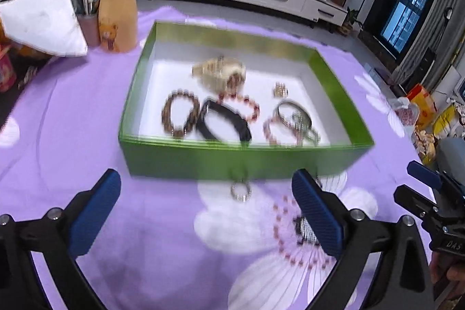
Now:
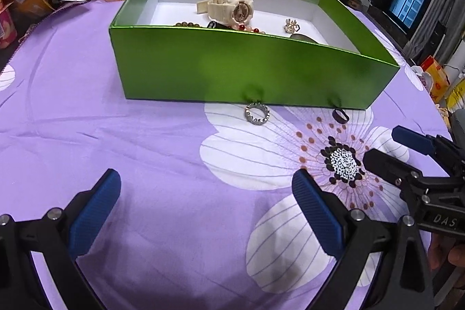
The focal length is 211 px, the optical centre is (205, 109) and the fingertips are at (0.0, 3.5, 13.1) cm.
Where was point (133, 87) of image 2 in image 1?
[137, 170]
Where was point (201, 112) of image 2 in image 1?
[195, 191]
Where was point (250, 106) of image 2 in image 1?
[235, 185]
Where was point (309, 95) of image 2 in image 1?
[289, 167]
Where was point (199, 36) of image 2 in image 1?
[195, 149]
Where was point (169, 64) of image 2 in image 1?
[169, 162]
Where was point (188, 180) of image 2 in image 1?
[182, 244]
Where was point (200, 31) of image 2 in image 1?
[197, 147]
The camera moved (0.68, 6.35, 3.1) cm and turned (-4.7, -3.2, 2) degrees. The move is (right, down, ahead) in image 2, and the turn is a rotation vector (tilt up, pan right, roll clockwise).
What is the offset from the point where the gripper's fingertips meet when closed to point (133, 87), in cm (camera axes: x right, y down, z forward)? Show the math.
Match in image 1: (137, 170)
Lens distortion: too large to triangulate
Estimated depth ≈ 16.6 cm
Right of the camera ≈ -5.9 cm
Down from the camera ≈ -1.9 cm
From the fingertips = (right, down, depth) - fingertips = (-5.9, -1.9, 16.6) - (0.0, 3.5, 13.1) = (-5.9, -5.4, 3.5) cm
Between the fingers? no
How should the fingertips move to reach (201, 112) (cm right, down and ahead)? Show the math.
Match in image 1: (195, 191)
Lens distortion: too large to triangulate
Estimated depth ≈ 17.8 cm
Right of the camera = (x - centre x) × depth / focal length = (201 - 205) × 17.8 / 211 = -0.3 cm
Down from the camera = (y - centre y) × depth / focal length = (112 - 109) × 17.8 / 211 = 0.3 cm
From the fingertips = (right, down, depth) - fingertips = (-0.3, 0.3, 17.8) - (0.0, 3.5, 13.1) = (-0.3, -3.2, 4.7) cm
Between the fingers? no
